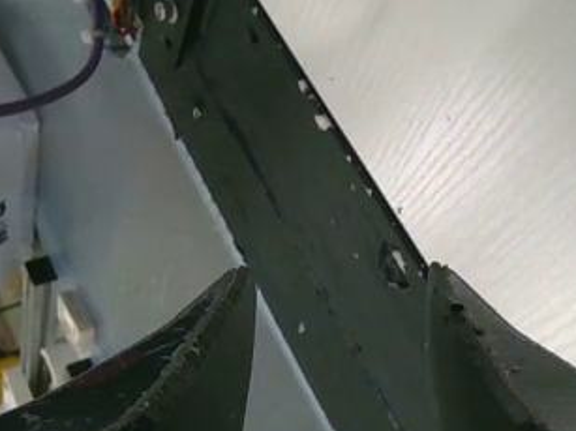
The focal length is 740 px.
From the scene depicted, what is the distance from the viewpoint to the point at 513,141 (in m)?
0.215

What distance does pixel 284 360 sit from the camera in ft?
1.260

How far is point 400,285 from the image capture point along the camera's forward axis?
28.1 centimetres

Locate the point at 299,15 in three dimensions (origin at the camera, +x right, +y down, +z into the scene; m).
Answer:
(0.005, -0.081, 0.295)

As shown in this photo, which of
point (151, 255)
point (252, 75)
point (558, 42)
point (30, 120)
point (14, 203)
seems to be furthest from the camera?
point (14, 203)

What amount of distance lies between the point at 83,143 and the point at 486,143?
425 millimetres

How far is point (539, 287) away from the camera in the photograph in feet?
0.728

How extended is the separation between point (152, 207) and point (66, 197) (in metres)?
0.212

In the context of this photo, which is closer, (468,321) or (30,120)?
(468,321)

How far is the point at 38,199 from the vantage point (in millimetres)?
762

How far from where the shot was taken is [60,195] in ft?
2.258

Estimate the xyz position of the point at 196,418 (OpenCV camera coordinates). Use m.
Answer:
(-0.011, 0.025, 0.092)

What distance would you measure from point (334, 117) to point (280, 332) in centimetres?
13.3

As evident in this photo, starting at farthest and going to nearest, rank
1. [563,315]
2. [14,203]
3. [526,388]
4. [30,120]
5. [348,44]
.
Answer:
[14,203]
[30,120]
[348,44]
[563,315]
[526,388]

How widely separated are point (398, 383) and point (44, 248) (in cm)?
58.4

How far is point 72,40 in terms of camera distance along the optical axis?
55.0 cm

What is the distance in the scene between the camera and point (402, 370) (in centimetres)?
29.3

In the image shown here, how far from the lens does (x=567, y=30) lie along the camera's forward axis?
0.618 feet

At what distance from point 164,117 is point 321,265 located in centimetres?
16.0

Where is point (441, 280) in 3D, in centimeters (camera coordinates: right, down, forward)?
(2.8, 1.2, 13.4)

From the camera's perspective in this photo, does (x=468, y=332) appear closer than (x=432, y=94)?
Yes

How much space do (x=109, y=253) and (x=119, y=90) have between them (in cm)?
16.2

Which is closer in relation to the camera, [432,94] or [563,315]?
[563,315]
